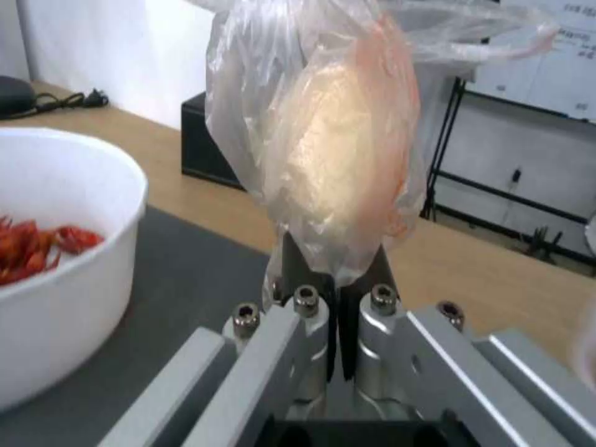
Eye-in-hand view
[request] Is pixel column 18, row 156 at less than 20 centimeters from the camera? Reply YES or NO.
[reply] NO
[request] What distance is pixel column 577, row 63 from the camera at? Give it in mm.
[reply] about 2075 millimeters
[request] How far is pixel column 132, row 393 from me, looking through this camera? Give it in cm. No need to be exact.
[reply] about 26 centimeters
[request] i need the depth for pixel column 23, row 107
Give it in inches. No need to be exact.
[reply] about 23 inches
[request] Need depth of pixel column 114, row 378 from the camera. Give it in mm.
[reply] about 265 millimeters
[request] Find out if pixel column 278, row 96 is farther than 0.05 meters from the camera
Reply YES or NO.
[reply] YES
